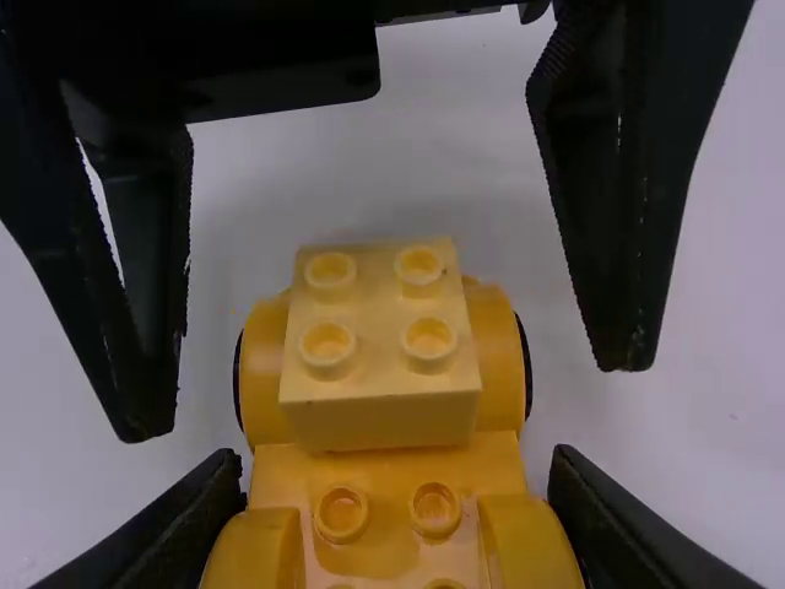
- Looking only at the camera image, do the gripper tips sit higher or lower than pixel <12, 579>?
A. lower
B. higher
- B
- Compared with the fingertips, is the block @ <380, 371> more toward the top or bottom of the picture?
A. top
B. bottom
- A
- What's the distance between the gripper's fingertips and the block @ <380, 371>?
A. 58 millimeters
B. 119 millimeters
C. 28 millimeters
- C
